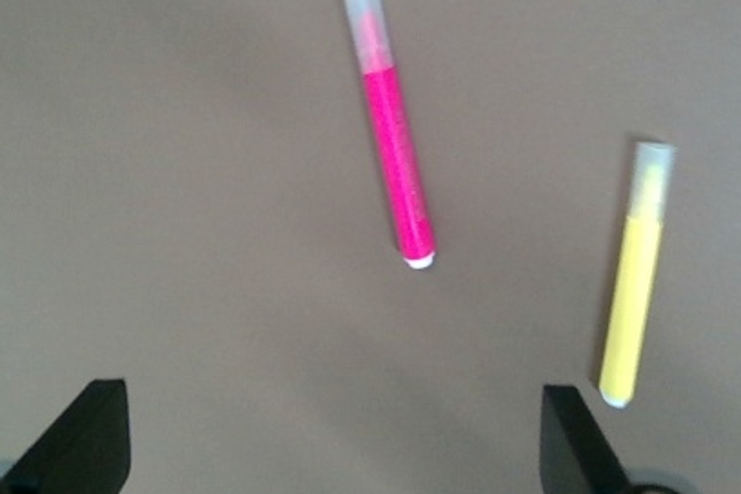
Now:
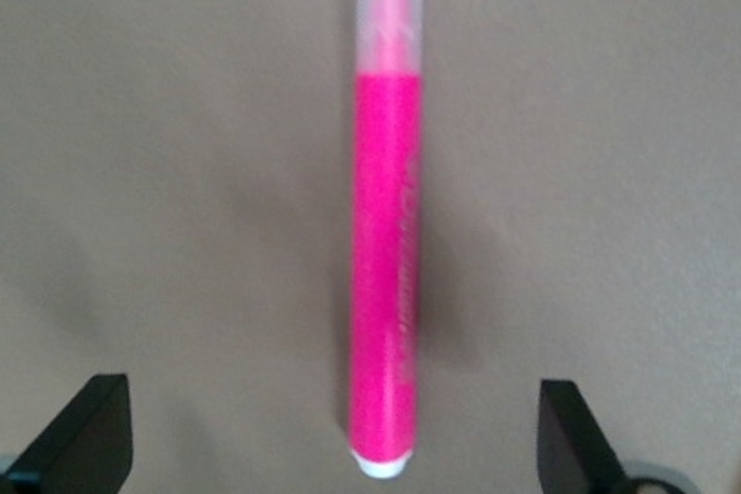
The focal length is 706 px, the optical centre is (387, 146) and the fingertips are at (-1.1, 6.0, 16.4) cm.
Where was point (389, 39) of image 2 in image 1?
[374, 53]
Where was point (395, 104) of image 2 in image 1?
[384, 86]
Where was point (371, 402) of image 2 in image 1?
[406, 229]
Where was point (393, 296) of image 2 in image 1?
[405, 177]
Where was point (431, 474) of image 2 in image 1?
[450, 266]
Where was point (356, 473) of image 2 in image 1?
[407, 270]
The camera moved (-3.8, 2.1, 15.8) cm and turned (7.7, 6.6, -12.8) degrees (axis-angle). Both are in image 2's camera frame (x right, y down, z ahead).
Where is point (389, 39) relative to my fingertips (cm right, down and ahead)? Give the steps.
Match in image 1: (374, 53)
Lens distortion: small
With the camera's turn undone = (374, 53) rotated by (-7.7, -6.6, 12.8) degrees = (304, 138)
Disparity in y = 138 - 39 = 99 px
Pixels from centre = 138 - 146 = -8 px
Depth = (focal length × move down - pixels from centre × move ahead) / disparity = (706 × 2.1 - (-8) × 15.8) / 99 = (1482.6 - (-126.4)) / 99 = 1609 / 99 = 16.3 cm
Right of the camera = (x - centre x) × depth / focal length = (389 - 387) × 16.3 / 706 = 0.0 cm
Down from the camera = (y - centre y) × depth / focal length = (39 - 146) × 16.3 / 706 = -2.5 cm
From the fingertips = (right, down, depth) - fingertips = (0.0, -2.5, 16.3) - (-1.1, 6.0, 16.4) = (1.1, -8.5, -0.1) cm
Is that point where the fingertips would close? no
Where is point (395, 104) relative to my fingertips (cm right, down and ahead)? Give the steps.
Match in image 1: (384, 86)
Lens distortion: small
With the camera's turn undone = (384, 86) rotated by (-7.7, -6.6, 12.8) degrees = (306, 172)
Disparity in x = 306 - 395 = -89 px
Pixels from centre = 306 - 387 = -81 px
Depth = (focal length × move right - pixels from centre × move ahead) / disparity = (706 × (-3.8) - (-81) × 15.8) / (-89) = (-2682.8 - (-1279.8)) / (-89) = -1403 / (-89) = 15.8 cm
Right of the camera = (x - centre x) × depth / focal length = (395 - 387) × 15.8 / 706 = 0.2 cm
Down from the camera = (y - centre y) × depth / focal length = (104 - 146) × 15.8 / 706 = -0.9 cm
From the fingertips = (right, down, depth) - fingertips = (0.2, -0.9, 15.8) - (-1.1, 6.0, 16.4) = (1.3, -6.9, -0.6) cm
Is that point where the fingertips would close? no
